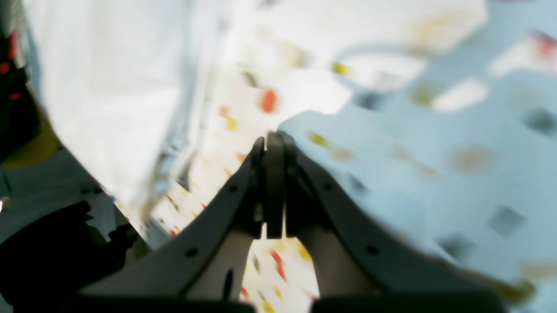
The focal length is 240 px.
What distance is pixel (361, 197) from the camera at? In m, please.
It's roughly 0.099 metres from the lens.
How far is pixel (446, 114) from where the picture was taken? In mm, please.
Around 74 millimetres.
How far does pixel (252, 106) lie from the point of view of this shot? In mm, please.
About 121 millimetres.
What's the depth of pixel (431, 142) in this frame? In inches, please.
About 3.1 inches.
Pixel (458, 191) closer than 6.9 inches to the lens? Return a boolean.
true
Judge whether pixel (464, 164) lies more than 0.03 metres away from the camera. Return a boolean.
true
